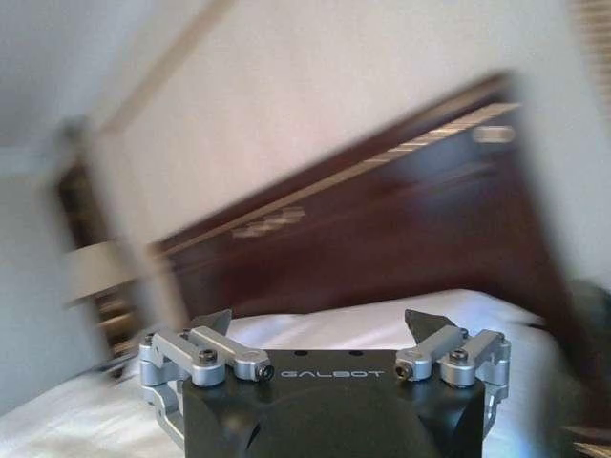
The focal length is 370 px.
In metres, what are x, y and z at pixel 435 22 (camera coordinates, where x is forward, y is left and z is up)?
(0.993, -0.361, 0.561)

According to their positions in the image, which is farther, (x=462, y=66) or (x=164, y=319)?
(x=164, y=319)

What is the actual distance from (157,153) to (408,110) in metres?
1.439

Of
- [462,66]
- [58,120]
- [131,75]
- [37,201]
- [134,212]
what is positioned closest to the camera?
[462,66]

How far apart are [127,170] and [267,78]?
1297 mm

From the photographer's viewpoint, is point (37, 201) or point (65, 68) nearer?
point (65, 68)

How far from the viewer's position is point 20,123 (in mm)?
2873

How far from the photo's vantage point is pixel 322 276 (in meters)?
1.425

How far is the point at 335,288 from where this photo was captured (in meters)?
1.397

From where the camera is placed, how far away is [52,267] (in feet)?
10.752

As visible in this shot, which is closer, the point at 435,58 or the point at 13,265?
the point at 435,58

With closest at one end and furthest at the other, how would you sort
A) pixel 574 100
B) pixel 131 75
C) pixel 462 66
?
pixel 574 100, pixel 462 66, pixel 131 75

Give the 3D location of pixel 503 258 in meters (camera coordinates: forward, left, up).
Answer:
(0.990, -0.539, -0.070)

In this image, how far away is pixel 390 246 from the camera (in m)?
1.203

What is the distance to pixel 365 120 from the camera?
1191 mm

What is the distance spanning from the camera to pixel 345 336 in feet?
3.179

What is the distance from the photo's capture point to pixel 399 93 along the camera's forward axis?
1100mm

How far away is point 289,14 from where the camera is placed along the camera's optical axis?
1.284m

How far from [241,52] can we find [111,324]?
180.4 centimetres

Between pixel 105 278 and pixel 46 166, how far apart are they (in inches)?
62.57

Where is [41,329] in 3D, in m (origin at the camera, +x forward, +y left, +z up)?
(3.114, 2.176, -0.823)

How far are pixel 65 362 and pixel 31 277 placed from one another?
77.9 cm

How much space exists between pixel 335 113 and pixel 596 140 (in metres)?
0.718
